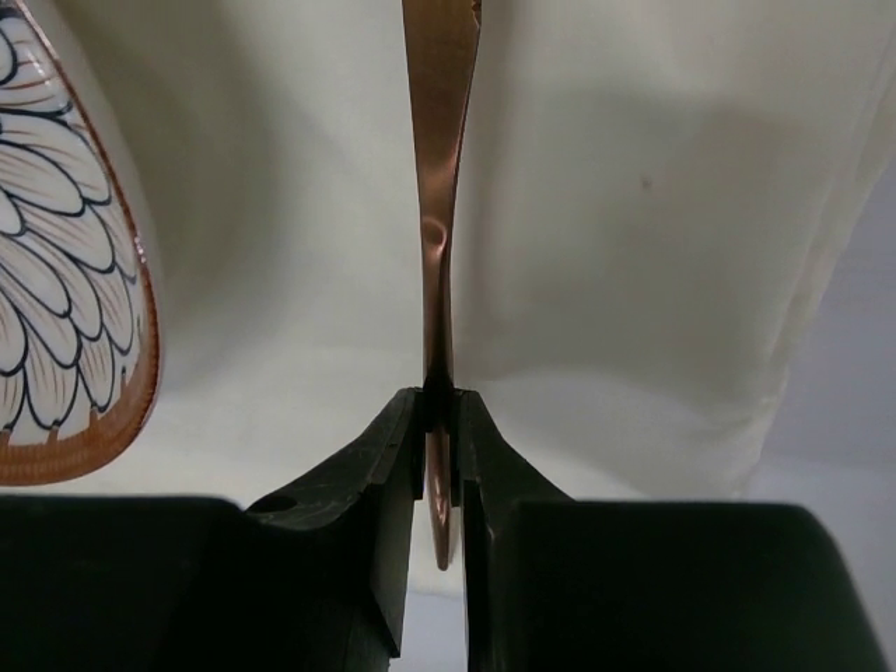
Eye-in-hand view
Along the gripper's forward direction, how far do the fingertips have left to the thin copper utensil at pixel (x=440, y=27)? 0.018 metres.
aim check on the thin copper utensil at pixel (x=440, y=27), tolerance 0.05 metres No.
